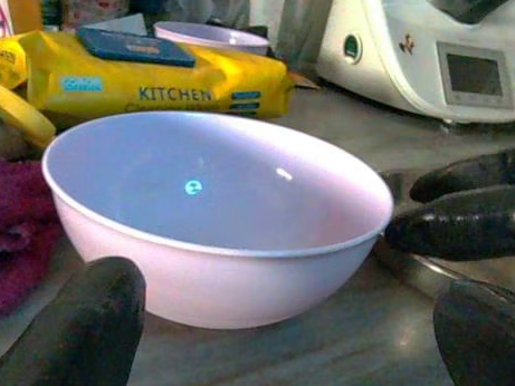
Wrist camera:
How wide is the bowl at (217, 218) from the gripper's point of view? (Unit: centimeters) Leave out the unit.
10.9
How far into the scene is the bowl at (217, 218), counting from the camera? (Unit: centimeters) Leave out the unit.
23.8
